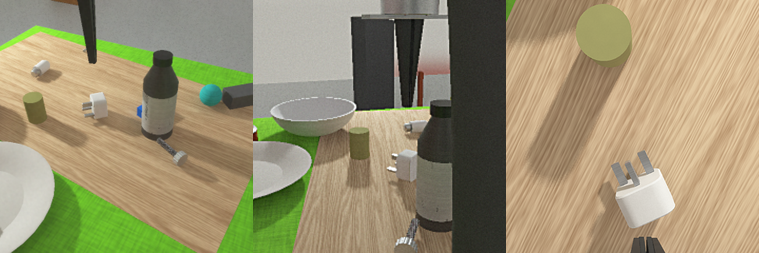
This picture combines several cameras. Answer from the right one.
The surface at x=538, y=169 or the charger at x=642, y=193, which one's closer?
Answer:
charger at x=642, y=193
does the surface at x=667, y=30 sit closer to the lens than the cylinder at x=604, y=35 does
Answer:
No.
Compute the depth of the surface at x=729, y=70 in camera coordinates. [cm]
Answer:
26.0
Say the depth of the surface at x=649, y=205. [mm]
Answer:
228
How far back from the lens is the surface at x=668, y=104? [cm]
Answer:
26.3
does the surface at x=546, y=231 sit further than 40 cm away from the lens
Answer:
No.
